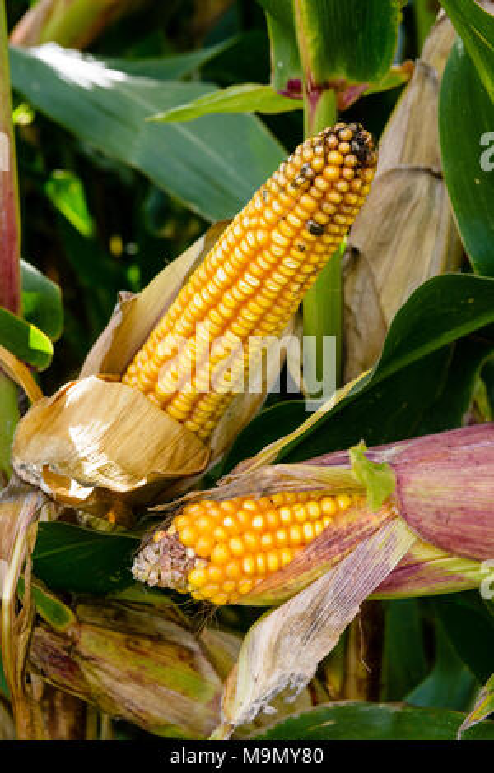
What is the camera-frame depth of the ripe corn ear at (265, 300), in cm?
58.9
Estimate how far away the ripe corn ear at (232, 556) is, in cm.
56.1
